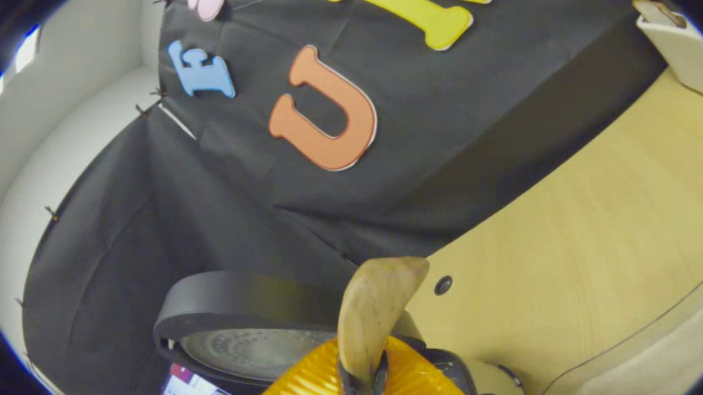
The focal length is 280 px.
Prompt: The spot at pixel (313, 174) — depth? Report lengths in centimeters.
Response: 84.7

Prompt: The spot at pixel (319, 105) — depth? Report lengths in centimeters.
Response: 67.6

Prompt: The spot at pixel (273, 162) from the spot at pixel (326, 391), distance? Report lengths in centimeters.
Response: 89.2

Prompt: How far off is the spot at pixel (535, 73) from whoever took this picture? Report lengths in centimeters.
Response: 37.9

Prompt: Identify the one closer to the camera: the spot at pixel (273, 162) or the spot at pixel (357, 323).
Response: spot at pixel (357, 323)

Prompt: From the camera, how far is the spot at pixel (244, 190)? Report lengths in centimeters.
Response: 98.6

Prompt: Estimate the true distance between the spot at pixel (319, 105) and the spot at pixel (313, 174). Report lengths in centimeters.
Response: 25.8

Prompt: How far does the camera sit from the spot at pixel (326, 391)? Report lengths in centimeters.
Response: 7.7

